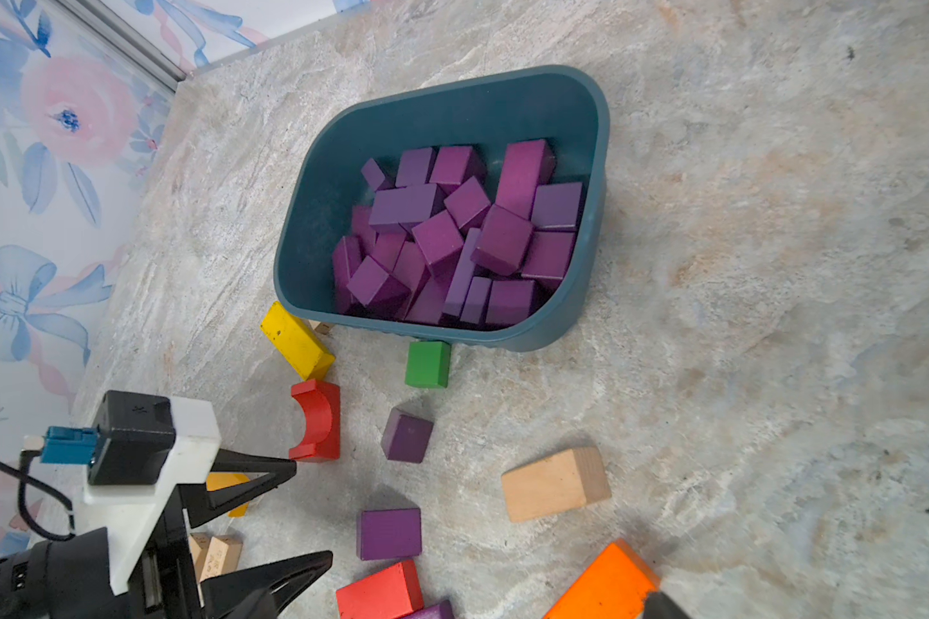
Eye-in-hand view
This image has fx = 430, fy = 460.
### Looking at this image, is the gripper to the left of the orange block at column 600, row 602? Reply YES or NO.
YES

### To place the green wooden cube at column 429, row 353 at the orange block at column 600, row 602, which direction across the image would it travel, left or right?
right

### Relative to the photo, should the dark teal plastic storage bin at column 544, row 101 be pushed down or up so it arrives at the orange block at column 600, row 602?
down

